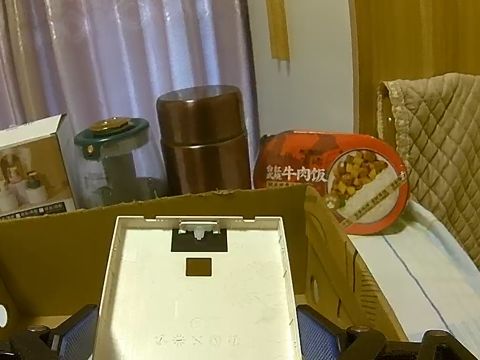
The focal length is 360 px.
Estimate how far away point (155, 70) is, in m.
1.203
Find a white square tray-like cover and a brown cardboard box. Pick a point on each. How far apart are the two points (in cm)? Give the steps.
White square tray-like cover: pixel (173, 330), depth ≈ 13.2 cm
Brown cardboard box: pixel (40, 267), depth ≈ 34.1 cm
Difference across the image ≈ 15.2 cm
Depth difference = 34.1 - 13.2 = 20.9 cm
Straight-line distance = √(difference across the image² + depth difference²) = √(15.2² + 20.9²) = 25.8 cm
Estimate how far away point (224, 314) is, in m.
0.136
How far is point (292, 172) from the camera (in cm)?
45.4
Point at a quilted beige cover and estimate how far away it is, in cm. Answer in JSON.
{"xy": [467, 138], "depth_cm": 45.3}
